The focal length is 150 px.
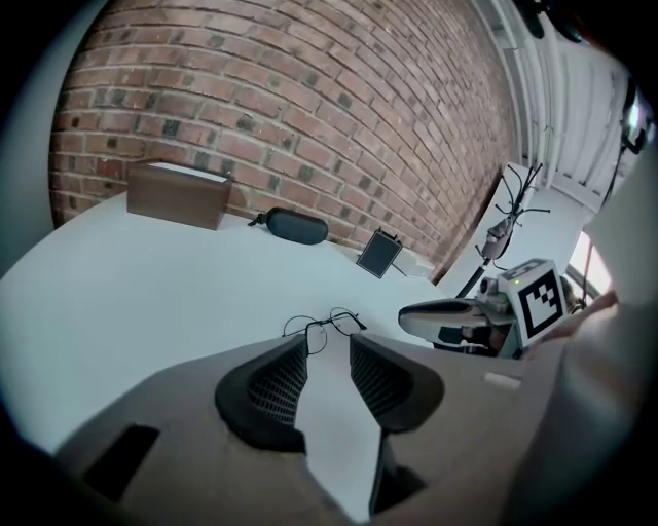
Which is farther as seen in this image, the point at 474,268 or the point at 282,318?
the point at 474,268

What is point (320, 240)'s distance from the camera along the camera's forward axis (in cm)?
41.5

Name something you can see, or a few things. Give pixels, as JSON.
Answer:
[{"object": "glasses", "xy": [324, 324]}]

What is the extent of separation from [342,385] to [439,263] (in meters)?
1.32

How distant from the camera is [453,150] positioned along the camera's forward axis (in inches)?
21.08

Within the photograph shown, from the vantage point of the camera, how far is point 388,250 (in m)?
0.41

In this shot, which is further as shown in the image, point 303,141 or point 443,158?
point 443,158

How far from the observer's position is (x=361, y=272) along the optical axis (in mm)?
428

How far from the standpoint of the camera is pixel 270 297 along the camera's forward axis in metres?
0.21

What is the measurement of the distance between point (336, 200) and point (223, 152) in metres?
0.34

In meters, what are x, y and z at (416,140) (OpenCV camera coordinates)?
(0.326, -0.446, 0.449)

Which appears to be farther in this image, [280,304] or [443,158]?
[443,158]

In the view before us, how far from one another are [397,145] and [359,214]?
11.08 inches

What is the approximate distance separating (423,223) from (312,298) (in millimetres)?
751

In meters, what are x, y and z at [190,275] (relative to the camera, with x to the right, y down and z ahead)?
(-0.182, 0.021, 0.164)

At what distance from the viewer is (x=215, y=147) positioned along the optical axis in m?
0.27

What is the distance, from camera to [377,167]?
0.47m

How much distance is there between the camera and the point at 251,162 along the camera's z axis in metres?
0.32
